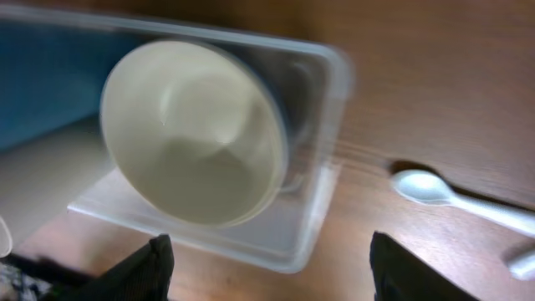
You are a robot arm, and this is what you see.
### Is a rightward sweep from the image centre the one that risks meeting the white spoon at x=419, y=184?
yes

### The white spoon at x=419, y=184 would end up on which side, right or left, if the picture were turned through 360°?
right

